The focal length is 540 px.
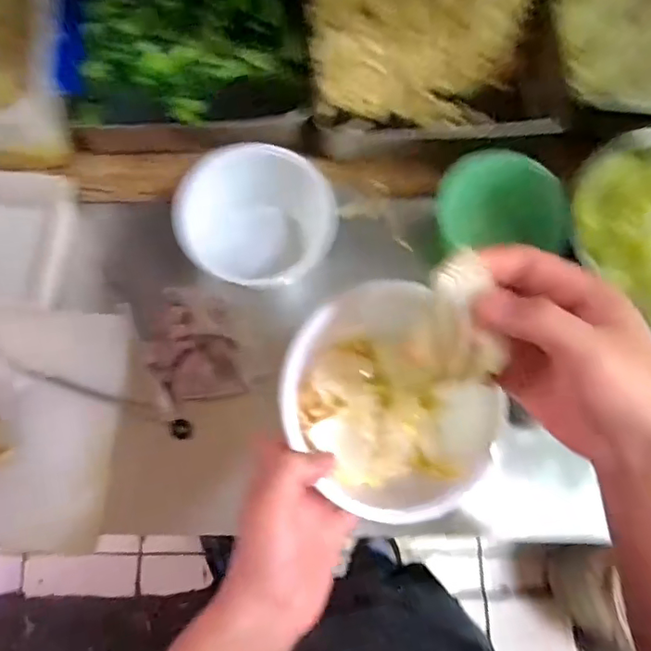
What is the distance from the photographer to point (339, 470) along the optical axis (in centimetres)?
39.7

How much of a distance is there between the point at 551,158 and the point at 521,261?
0.444 m

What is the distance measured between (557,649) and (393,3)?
1.497 m

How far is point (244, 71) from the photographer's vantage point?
28.21 inches

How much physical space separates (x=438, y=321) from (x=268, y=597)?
196mm

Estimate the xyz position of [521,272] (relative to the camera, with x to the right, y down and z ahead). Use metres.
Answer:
(0.107, -0.027, 0.308)

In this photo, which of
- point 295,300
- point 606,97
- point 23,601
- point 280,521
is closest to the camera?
point 280,521

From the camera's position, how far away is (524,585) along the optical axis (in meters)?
1.428

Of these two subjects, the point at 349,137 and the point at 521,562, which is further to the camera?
the point at 521,562

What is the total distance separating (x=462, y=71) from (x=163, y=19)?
390 mm

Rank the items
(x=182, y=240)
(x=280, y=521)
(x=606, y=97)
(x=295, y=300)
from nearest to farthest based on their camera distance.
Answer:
(x=280, y=521) < (x=182, y=240) < (x=295, y=300) < (x=606, y=97)

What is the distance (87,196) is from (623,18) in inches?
29.01

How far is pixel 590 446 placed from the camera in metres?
0.309

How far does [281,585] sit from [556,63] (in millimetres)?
692

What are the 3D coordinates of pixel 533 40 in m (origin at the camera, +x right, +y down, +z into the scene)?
(0.254, -0.347, 0.722)

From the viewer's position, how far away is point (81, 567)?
4.565 feet

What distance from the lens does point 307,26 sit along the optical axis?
71.9cm

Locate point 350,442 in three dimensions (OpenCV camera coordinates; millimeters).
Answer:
(18, 90, 402)

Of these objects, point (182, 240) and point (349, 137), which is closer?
point (182, 240)

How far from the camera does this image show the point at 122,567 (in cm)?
138.1

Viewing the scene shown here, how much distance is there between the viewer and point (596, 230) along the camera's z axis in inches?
27.00

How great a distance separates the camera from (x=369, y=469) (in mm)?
406

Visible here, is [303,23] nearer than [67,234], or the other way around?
[67,234]
